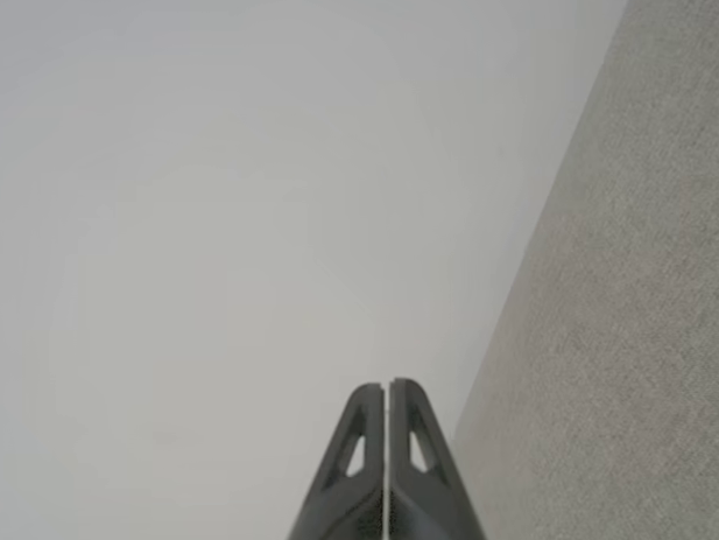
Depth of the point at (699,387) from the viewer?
187 millimeters

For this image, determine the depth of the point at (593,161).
309 millimeters

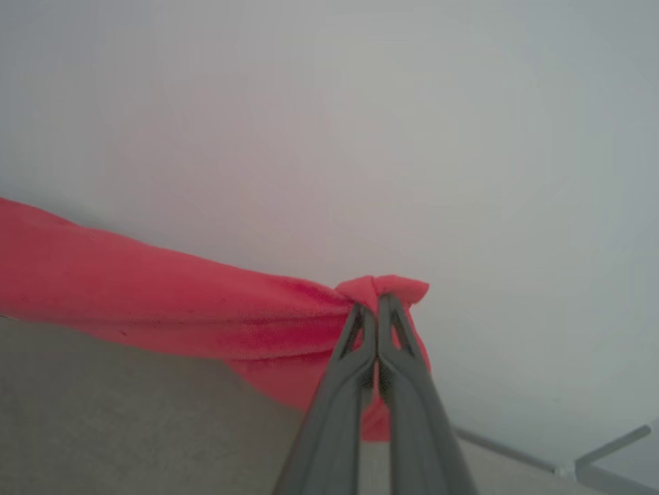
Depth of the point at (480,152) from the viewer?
258 millimeters

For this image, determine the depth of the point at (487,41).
219 millimeters

